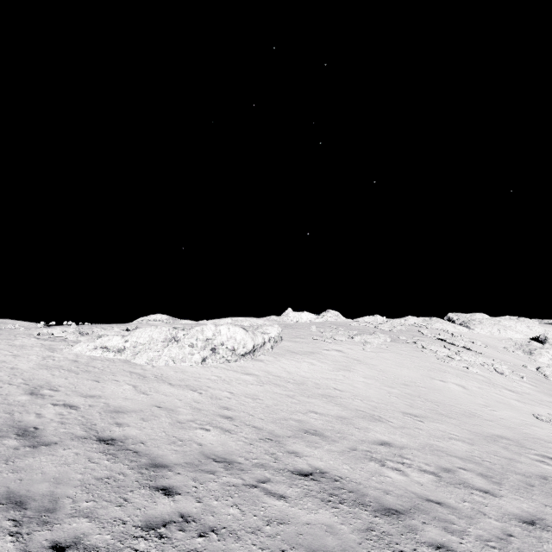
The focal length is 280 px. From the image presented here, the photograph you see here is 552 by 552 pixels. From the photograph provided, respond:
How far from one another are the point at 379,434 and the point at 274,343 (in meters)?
12.8

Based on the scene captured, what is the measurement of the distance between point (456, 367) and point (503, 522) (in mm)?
20109

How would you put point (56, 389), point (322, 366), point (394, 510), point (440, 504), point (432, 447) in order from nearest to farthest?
point (394, 510)
point (440, 504)
point (432, 447)
point (56, 389)
point (322, 366)

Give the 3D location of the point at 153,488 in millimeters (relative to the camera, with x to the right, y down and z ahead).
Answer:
(-2663, 4640, 6023)

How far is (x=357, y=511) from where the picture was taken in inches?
249

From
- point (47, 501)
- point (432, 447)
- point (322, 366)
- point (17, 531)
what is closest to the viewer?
point (17, 531)

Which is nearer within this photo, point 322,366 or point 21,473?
point 21,473

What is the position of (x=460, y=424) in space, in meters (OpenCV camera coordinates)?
(9.24, 7.46, 13.84)

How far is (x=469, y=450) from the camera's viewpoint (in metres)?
11.2

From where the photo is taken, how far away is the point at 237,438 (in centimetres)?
916

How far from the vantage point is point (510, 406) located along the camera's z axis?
58.1 feet

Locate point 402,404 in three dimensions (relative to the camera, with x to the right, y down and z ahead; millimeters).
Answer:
(6974, 7117, 15234)

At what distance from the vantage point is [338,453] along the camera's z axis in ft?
30.1

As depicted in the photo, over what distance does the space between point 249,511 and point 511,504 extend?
7.69 metres

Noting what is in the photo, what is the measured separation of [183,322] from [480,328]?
67196 mm

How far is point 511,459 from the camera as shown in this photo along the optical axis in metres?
11.0

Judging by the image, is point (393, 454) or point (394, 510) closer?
point (394, 510)

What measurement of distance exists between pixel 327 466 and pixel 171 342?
12.6 m

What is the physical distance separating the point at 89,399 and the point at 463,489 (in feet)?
43.6

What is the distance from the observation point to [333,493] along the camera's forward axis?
6902mm

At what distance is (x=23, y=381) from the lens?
12.1 metres

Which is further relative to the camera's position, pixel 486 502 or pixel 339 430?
pixel 339 430

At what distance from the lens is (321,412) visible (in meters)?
12.7
